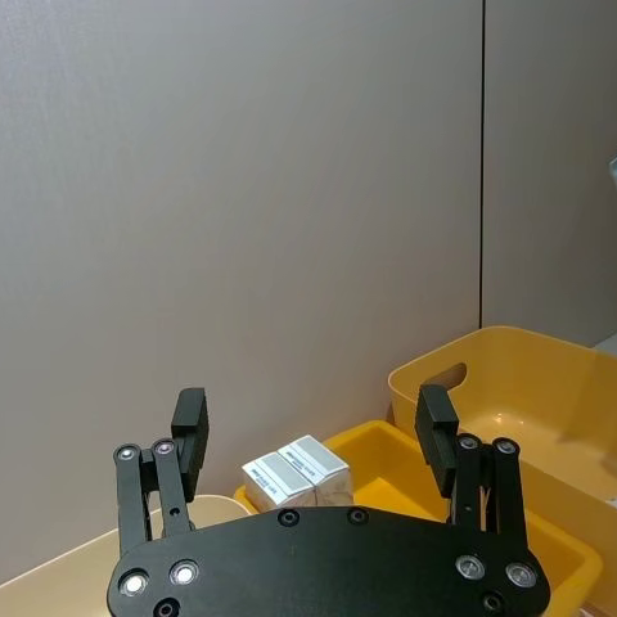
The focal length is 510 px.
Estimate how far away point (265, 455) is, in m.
0.450
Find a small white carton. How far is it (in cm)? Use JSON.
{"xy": [310, 456], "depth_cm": 44.0}
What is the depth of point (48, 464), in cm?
37.8
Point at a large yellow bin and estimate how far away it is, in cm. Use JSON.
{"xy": [607, 427], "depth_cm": 53.4}
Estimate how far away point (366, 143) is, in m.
0.460
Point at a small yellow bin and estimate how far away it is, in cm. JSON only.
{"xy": [390, 469], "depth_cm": 53.6}
